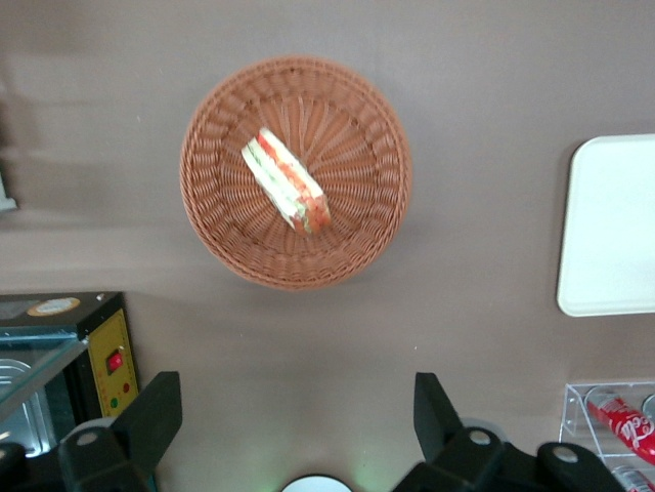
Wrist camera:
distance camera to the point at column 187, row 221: 22 inches
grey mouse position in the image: no grey mouse visible
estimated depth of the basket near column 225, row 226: 22 inches
